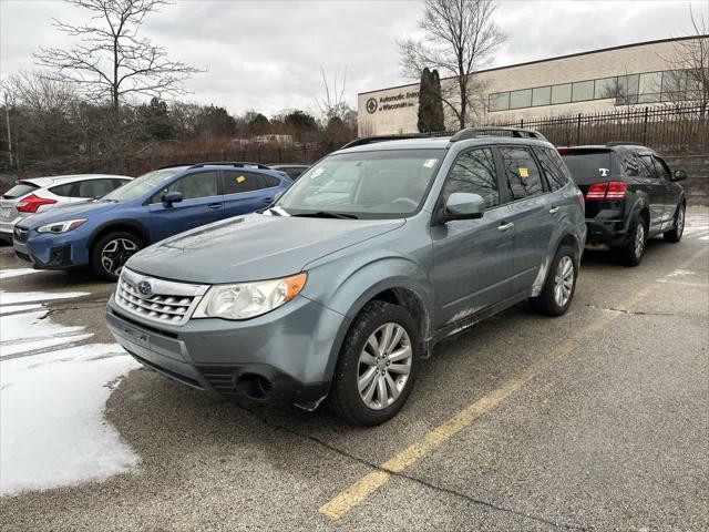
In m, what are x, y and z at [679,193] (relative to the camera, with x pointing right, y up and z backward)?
(5.70, 1.27, -9.01)

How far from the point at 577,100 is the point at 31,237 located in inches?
1527

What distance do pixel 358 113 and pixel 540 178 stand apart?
4908cm

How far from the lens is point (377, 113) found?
49.5m

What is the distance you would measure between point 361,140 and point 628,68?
37.5m

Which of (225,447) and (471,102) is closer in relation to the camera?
(225,447)

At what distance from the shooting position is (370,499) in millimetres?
2432

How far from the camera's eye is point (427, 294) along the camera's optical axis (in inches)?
128

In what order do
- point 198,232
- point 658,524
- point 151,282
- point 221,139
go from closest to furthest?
point 658,524
point 151,282
point 198,232
point 221,139

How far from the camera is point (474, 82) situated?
124ft

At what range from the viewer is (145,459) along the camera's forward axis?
2797 mm

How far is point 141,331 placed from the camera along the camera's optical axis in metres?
2.87

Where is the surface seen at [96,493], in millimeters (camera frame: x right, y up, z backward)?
(-1257, -1111, -2508)

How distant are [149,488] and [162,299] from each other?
37.5 inches

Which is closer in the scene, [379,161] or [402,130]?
[379,161]

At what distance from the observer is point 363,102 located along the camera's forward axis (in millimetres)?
50812

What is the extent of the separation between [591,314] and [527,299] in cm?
73

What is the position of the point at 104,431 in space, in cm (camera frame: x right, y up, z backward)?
(-150, -99, -308)

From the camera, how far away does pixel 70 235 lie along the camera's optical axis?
21.7 feet

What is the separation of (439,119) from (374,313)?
3560 cm

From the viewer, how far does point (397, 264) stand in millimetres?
3064

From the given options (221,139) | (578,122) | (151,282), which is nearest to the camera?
(151,282)

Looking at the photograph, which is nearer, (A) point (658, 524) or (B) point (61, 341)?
(A) point (658, 524)
